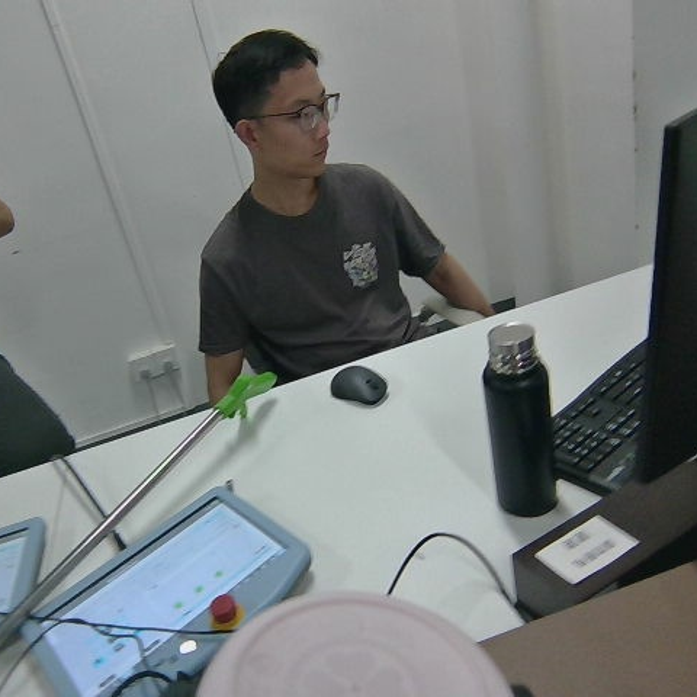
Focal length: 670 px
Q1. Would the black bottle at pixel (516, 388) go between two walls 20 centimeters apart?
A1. Yes.

